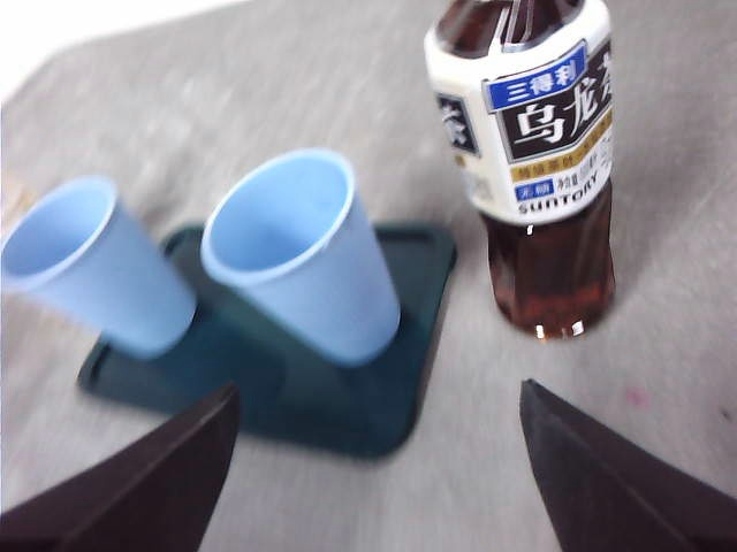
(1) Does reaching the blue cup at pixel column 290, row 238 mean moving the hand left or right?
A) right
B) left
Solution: B) left
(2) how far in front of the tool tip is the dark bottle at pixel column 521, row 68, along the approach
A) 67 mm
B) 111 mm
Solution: A) 67 mm
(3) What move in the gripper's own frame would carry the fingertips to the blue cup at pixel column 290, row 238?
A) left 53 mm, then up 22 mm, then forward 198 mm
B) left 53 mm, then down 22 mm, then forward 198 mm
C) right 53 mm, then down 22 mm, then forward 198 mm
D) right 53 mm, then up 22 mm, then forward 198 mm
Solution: B) left 53 mm, then down 22 mm, then forward 198 mm
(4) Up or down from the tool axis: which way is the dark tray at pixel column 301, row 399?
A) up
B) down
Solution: B) down
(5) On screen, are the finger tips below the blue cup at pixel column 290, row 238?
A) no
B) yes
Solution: B) yes
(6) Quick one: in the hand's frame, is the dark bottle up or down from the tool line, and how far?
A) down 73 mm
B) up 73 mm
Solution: B) up 73 mm
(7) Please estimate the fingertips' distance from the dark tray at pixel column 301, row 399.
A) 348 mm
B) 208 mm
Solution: B) 208 mm
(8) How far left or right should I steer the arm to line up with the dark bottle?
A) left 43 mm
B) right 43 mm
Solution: B) right 43 mm
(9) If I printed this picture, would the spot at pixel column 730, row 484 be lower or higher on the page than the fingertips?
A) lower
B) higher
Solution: A) lower
